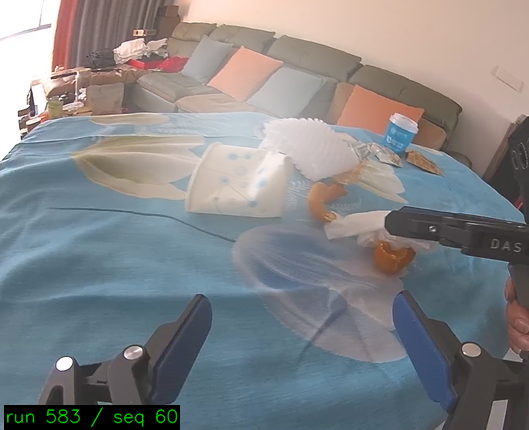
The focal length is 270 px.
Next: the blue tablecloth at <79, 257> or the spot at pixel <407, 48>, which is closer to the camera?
The blue tablecloth at <79, 257>, it seems.
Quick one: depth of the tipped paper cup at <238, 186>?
It's roughly 20.0 cm from the lens.
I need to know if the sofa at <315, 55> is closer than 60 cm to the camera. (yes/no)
no
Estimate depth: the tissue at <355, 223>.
It's 20.8 cm away.
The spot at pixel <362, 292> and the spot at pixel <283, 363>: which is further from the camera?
The spot at pixel <362, 292>.
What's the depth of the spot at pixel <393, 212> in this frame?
It's 17.7 cm away.
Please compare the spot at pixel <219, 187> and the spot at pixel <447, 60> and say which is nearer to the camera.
Looks like the spot at pixel <219, 187>.
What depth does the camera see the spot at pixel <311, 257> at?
Roughly 19.5 cm from the viewpoint.
